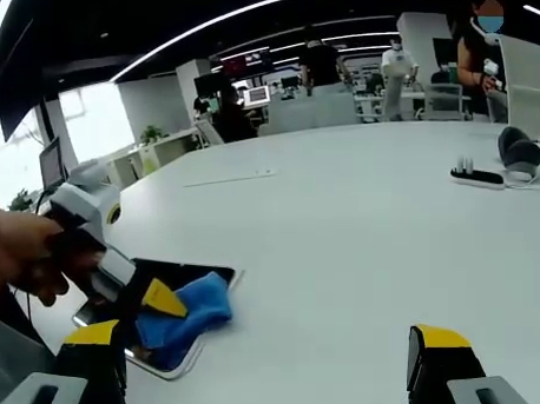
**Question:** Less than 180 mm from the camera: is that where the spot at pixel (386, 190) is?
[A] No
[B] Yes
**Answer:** [A] No

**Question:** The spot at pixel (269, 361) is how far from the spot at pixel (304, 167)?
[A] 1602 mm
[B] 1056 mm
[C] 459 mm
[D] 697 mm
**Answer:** [C] 459 mm

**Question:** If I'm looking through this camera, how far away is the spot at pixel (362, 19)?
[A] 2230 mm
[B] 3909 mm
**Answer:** [B] 3909 mm

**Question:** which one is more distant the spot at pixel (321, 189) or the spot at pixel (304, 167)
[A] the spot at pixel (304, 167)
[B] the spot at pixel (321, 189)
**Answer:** [A] the spot at pixel (304, 167)

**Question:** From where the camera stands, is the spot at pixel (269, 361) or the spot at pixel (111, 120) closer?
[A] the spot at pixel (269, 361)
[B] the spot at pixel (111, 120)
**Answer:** [A] the spot at pixel (269, 361)

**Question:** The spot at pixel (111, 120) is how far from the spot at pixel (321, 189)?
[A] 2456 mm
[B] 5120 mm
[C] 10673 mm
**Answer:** [B] 5120 mm

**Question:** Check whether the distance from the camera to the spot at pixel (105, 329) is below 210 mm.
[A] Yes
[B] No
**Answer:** [A] Yes

